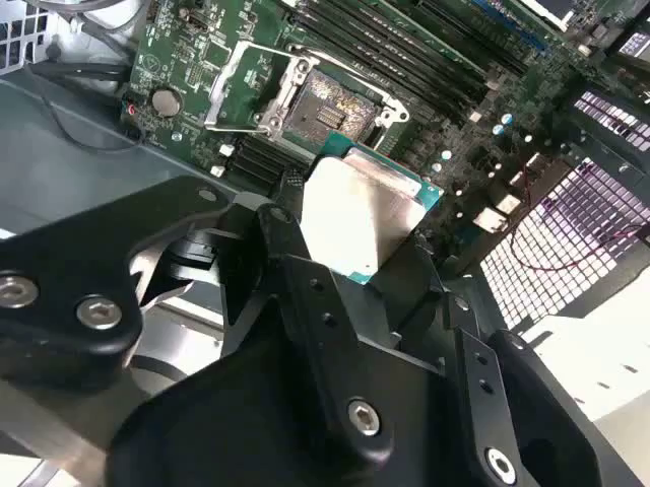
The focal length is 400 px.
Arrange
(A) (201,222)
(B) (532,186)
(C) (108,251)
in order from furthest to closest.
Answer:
(B) (532,186) → (A) (201,222) → (C) (108,251)

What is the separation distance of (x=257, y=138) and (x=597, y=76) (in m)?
0.229

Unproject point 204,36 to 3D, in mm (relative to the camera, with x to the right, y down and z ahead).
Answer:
(-82, -142, 276)

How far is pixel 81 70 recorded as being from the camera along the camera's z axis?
29.8 cm

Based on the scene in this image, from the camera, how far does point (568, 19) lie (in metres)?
0.246

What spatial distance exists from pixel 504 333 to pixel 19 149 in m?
0.293

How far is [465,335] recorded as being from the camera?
98 millimetres

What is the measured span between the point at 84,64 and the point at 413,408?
13.18 inches

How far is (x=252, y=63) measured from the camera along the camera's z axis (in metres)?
0.286

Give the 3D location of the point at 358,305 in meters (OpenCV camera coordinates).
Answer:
(0.027, 0.050, 0.312)

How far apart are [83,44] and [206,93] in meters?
0.099

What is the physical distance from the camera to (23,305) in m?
0.055

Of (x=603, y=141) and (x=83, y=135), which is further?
(x=83, y=135)

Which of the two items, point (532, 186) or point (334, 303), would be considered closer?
point (334, 303)

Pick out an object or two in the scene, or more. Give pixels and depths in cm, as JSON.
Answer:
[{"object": "small flat silver-tan square cpu", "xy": [361, 217], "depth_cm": 14.3}]

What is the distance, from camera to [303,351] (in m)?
0.071

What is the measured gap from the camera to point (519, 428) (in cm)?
9.7

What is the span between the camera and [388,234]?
0.147 m
